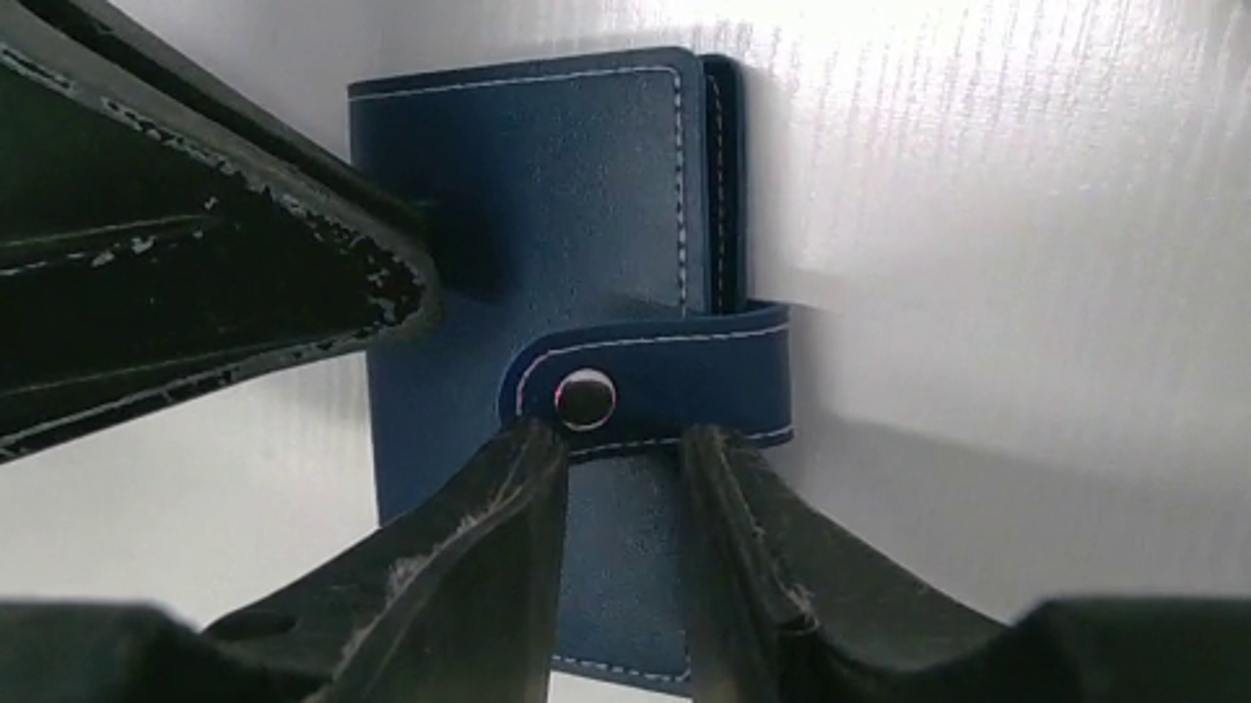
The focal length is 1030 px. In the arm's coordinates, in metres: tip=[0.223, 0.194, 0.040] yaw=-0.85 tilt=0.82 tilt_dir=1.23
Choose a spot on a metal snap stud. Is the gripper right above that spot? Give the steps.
Metal snap stud: pixel (582, 398)
Where the gripper would land: (729, 402)
Offset right in the image ≈ -0.015 m
Offset up in the image ≈ 0.004 m
Image right, in the arm's axes = (cos(yaw), sin(yaw)) = (cos(-0.85), sin(-0.85)) = (0.660, -0.751)
Image up, in the arm's axes = (-sin(yaw), cos(yaw)) = (0.751, 0.660)
Move = offset right * image right + offset up * image up = -0.015 * (0.660, -0.751) + 0.004 * (0.751, 0.660) = (-0.007, 0.014) m
Target = tip + move = (0.223, 0.194) + (-0.007, 0.014) = (0.216, 0.208) m
Distance to move = sqrt((-0.007)^2 + 0.014^2) = 0.016 m
Lined up (within 0.02 m)? 0.016 < 0.02, so yes
